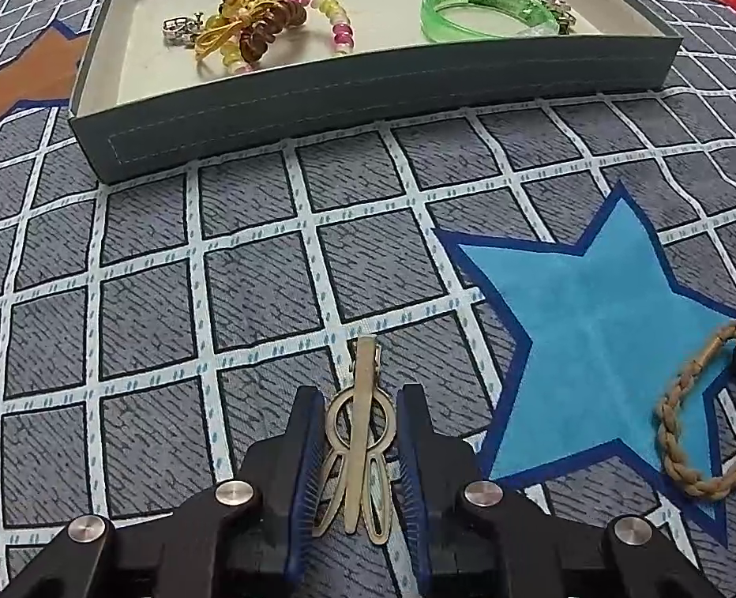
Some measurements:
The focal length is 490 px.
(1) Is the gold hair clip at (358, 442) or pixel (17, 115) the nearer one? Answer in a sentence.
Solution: That's the gold hair clip at (358, 442).
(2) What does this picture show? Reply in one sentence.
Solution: A black gripper is over a gold hair clip on a grey grid-patterned cloth with star shapes, near an open box of bracelets and other small accessories.
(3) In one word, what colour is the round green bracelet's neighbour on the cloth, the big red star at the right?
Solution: Blue
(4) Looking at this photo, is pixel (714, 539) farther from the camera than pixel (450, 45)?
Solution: No
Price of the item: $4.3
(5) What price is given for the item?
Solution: $4.3
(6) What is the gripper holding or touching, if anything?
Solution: A gold hair clip is between the gripper's jaws, though it isn't clear whether they are touching it.
